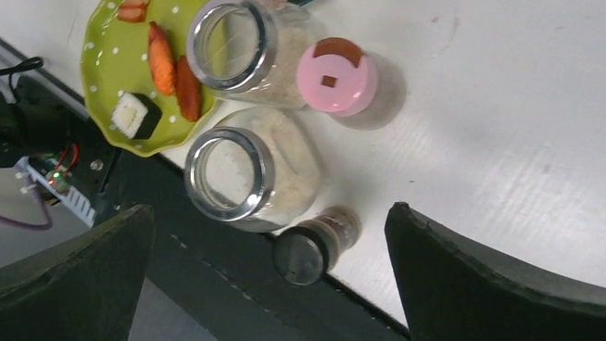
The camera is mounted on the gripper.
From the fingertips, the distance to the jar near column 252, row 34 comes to 168 millimetres.
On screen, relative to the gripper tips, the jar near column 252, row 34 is higher.
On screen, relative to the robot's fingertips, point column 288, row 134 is higher.
